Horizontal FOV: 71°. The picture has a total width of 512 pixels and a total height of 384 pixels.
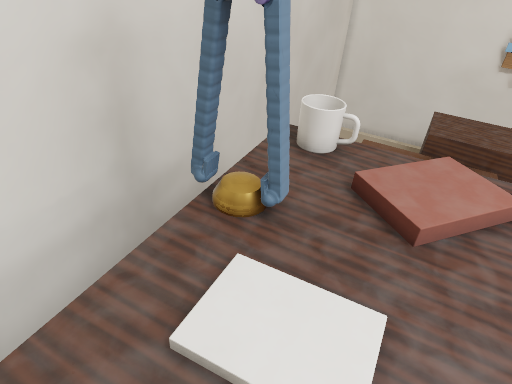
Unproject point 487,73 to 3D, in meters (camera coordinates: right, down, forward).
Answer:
(1.290, -0.660, 2.006)

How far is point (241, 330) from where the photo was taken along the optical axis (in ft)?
1.21

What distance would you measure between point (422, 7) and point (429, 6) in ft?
0.12

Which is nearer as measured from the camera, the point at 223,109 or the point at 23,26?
the point at 23,26

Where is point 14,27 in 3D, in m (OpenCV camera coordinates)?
(-0.348, -0.237, 0.519)

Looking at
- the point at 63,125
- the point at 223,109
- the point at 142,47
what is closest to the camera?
the point at 63,125

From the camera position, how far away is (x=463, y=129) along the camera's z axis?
1.78 m

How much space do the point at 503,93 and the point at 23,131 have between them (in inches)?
91.24

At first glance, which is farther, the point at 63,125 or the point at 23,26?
the point at 63,125

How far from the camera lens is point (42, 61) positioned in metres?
0.57

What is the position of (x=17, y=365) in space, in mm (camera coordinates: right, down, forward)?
(-225, 164, 340)

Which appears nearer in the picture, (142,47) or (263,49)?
(142,47)

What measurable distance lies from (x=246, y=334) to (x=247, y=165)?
0.37m

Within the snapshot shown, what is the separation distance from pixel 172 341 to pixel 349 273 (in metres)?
0.24

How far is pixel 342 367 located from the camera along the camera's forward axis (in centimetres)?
34.3

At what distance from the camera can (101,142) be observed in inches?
28.83

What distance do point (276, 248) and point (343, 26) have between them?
1.99m

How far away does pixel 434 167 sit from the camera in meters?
0.65

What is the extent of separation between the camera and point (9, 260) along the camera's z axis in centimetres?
62.8

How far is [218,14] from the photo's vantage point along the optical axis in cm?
43.2

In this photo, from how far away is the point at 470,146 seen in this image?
1.65 metres

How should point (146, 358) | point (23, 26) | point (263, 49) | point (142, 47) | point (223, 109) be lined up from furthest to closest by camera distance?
point (263, 49)
point (223, 109)
point (142, 47)
point (23, 26)
point (146, 358)

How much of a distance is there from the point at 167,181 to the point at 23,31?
511 mm
